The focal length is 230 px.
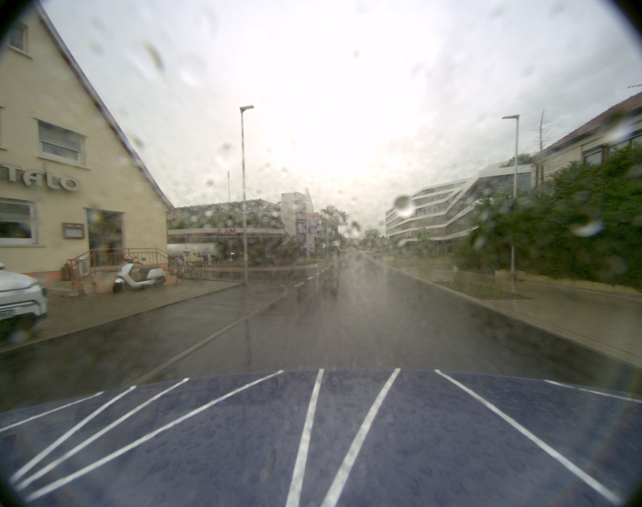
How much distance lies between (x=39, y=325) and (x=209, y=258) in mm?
27894

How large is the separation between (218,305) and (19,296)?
3841mm

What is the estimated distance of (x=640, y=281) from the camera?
6.33m

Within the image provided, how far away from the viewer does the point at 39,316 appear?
3.87 m

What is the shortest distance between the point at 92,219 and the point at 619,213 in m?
18.5

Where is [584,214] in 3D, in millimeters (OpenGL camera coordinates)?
(8341, 1314, -7176)

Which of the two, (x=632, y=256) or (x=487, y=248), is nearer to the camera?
(x=632, y=256)

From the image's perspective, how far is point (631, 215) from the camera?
5638 millimetres

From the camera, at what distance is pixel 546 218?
8419mm

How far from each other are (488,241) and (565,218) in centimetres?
479

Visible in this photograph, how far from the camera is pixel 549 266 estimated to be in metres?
9.09

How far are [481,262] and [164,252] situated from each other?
66.7 feet

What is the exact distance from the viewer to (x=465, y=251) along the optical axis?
17.1 metres

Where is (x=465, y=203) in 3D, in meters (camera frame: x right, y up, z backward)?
(29.66, 10.87, -46.69)

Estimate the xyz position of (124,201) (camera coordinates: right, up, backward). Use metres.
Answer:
(-7.90, 2.18, -9.00)

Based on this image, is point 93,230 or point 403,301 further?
point 93,230

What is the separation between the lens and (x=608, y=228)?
6.17 metres

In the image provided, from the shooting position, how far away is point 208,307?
6.70 meters

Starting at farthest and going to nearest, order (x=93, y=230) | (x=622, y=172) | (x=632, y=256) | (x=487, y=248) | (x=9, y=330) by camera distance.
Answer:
(x=487, y=248) > (x=93, y=230) > (x=622, y=172) > (x=632, y=256) > (x=9, y=330)

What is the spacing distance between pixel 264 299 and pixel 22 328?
5.38 meters

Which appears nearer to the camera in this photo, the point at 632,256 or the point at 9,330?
the point at 9,330

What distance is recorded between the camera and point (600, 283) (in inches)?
293

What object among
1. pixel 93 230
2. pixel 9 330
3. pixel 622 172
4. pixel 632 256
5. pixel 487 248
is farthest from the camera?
pixel 487 248
